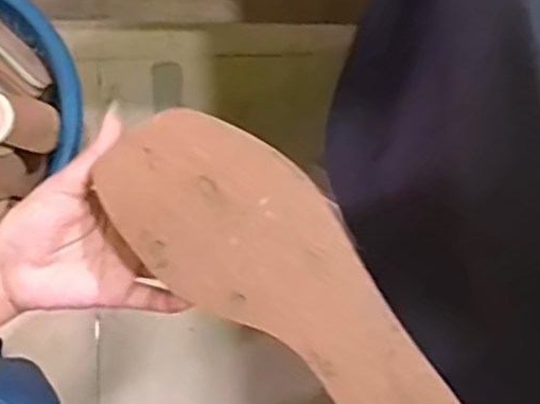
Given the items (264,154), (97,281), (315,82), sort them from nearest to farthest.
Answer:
(264,154) < (97,281) < (315,82)

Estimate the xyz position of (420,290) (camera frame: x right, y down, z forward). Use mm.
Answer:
(193, 115, 971)

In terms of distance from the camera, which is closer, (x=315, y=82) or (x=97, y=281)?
(x=97, y=281)

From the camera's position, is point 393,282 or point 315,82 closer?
point 393,282

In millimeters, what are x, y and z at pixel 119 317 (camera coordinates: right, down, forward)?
(-280, 215, 1281)

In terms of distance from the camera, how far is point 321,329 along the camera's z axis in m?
0.36

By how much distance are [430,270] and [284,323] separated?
0.64 meters

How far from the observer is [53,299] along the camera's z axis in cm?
38.1

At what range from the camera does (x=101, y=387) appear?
49.51 inches

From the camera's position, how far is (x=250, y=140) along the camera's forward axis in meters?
0.35

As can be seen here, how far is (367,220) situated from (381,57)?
0.25 m

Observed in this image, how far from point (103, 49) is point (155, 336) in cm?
58.0

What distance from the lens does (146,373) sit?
1268 mm

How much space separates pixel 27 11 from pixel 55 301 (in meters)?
0.51

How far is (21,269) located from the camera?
0.37 metres

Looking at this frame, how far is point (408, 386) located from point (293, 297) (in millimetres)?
74

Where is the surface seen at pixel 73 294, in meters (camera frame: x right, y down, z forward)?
(-0.110, 0.052, 0.384)

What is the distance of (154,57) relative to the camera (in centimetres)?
142.2

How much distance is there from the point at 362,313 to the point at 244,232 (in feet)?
0.23

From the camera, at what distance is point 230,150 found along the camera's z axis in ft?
1.16

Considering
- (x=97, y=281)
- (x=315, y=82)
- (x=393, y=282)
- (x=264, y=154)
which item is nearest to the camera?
(x=264, y=154)

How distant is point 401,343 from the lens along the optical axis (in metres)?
0.36
